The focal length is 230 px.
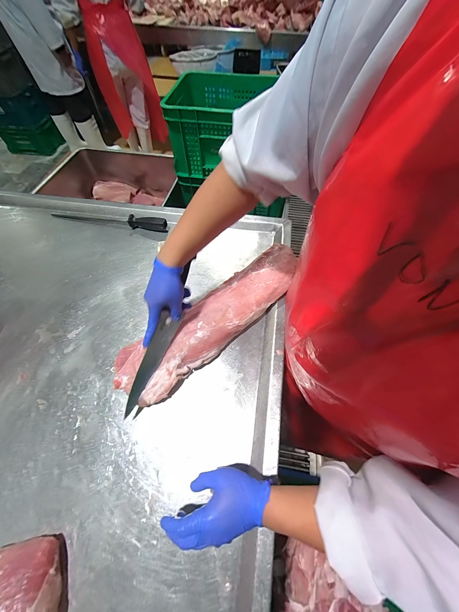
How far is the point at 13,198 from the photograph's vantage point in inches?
32.32

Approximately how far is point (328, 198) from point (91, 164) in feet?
5.274

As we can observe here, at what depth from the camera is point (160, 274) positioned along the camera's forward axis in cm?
42.0

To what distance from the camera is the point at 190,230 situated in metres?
0.402

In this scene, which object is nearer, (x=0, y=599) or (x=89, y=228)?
(x=0, y=599)

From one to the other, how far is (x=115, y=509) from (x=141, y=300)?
1.447ft

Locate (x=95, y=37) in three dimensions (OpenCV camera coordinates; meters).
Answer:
(-0.987, -1.985, 1.696)

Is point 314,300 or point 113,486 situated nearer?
point 314,300

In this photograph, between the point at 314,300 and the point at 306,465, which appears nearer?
the point at 314,300

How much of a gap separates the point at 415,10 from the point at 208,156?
37.23 inches

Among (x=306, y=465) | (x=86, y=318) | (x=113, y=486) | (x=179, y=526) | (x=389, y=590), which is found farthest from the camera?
(x=306, y=465)

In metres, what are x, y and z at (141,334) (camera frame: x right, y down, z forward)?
(-0.220, 0.071, 0.572)

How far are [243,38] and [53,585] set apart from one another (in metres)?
3.121

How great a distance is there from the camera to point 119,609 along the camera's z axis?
36.0 centimetres

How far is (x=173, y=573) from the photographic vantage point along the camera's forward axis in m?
0.374

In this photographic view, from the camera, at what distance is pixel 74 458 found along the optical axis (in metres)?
0.458

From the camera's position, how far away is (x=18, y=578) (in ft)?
1.119

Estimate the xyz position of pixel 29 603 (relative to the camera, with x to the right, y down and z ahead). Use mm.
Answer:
(-285, 424, 327)

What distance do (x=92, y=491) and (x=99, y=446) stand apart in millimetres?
72

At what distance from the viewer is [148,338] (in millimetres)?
458

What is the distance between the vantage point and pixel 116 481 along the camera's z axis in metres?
0.438

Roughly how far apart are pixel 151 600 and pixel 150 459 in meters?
0.187

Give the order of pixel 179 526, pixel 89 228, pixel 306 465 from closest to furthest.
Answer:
1. pixel 179 526
2. pixel 89 228
3. pixel 306 465
